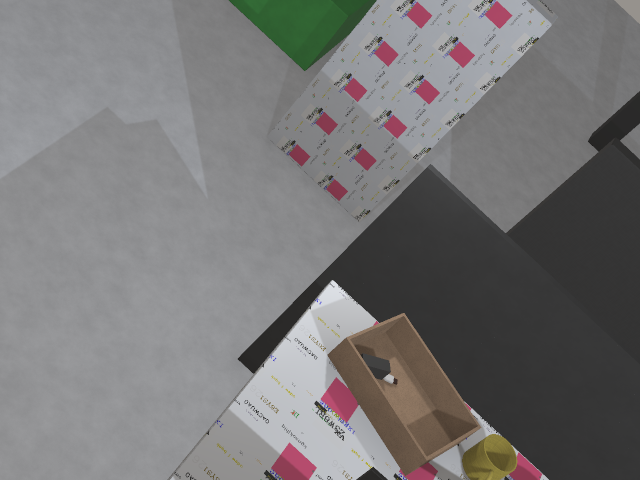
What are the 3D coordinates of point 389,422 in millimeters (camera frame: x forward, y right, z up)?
(2236, 143, -375)

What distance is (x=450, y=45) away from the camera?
3.332 m

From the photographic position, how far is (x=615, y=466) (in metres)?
2.751

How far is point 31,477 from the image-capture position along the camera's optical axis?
8.521ft

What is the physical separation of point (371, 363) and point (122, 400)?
84.8 cm

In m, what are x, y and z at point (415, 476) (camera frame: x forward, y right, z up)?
(2.253, 0.198, -0.490)

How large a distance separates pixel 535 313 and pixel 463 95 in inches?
39.19

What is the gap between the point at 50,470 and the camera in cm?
263.4

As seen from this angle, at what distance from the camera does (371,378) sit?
7.359 feet

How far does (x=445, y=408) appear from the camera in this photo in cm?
238.1

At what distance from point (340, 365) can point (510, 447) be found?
41.6 centimetres

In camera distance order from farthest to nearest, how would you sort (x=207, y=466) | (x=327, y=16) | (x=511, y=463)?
(x=327, y=16), (x=511, y=463), (x=207, y=466)

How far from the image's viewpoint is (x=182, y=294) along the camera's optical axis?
125.36 inches

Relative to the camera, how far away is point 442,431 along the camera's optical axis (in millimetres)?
2368

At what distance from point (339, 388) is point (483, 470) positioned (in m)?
0.354

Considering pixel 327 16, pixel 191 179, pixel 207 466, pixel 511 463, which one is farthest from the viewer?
pixel 327 16

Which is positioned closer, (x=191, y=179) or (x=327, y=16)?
(x=191, y=179)

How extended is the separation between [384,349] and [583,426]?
0.648 meters

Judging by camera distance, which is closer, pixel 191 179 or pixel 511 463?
pixel 511 463

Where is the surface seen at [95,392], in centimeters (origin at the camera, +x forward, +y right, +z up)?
(283.0, -58.4, -39.7)

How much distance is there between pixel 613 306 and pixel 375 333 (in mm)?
1495

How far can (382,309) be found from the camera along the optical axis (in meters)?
2.830

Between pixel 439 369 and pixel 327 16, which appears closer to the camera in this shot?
pixel 439 369
